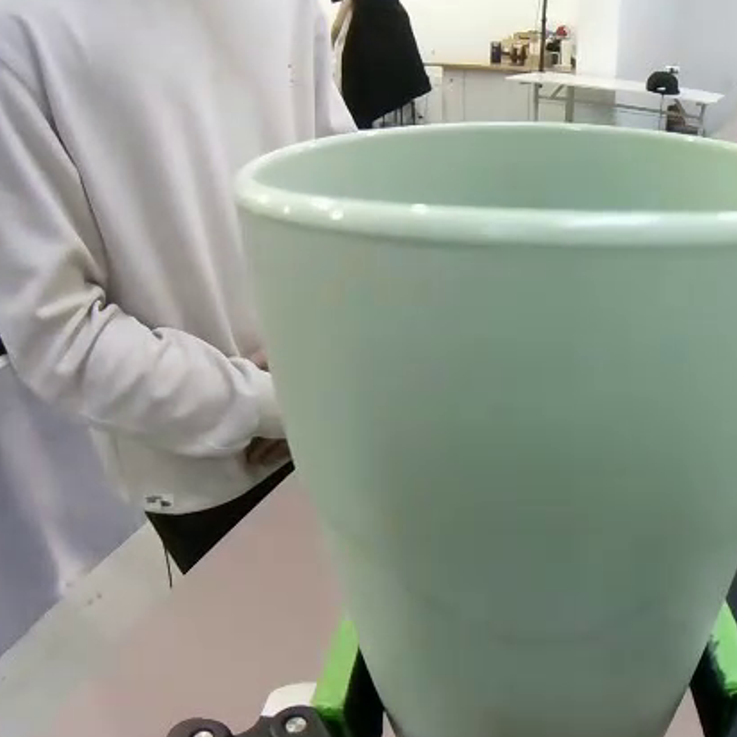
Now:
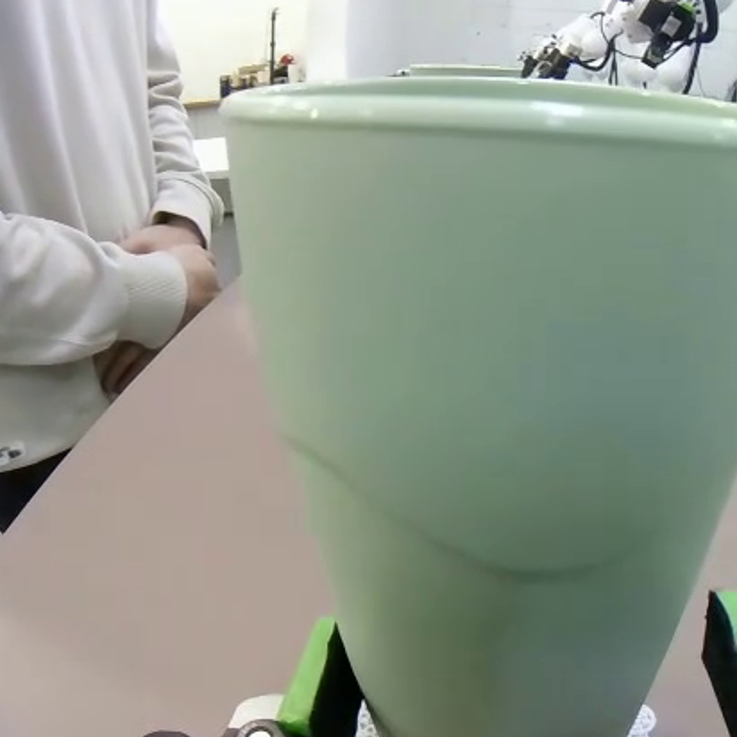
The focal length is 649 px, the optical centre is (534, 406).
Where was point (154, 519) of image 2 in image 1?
[208, 665]
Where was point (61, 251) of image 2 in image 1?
[201, 376]
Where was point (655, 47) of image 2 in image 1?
out of view
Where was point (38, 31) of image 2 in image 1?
[178, 165]
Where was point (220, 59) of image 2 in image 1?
[486, 31]
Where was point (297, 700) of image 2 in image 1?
on the gripper
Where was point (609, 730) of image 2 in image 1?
on the gripper
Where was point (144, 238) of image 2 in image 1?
hidden
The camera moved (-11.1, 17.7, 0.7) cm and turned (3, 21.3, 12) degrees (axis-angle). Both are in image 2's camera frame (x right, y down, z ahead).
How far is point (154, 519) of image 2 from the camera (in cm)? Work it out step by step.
In image 1: (208, 665)
Lens distortion: too large to triangulate
Depth by eye ≈ 23.6 cm
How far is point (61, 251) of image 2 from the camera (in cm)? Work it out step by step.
In image 1: (201, 376)
Lens distortion: too large to triangulate
Depth by eye ≈ 35.0 cm
